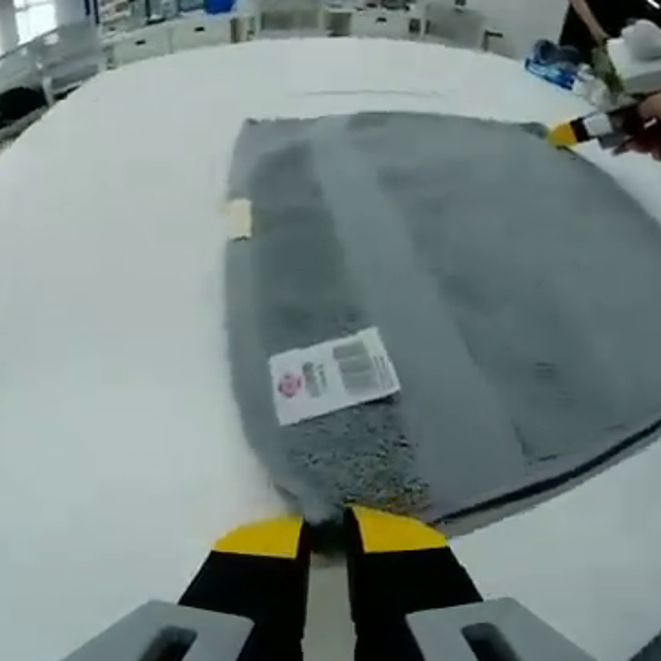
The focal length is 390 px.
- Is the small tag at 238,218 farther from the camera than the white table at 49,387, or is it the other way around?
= small tag
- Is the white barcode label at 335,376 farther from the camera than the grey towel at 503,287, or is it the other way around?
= grey towel
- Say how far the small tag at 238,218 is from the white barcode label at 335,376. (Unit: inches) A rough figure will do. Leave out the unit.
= 5
